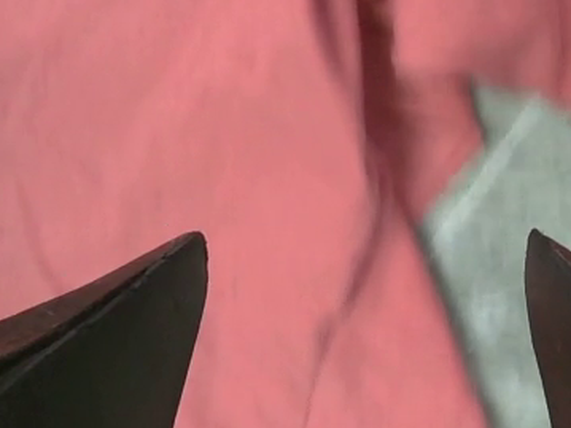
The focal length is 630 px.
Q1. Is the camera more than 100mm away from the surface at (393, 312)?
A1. yes

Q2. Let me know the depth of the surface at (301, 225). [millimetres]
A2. About 316mm from the camera.

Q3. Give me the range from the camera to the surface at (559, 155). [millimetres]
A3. About 264mm.

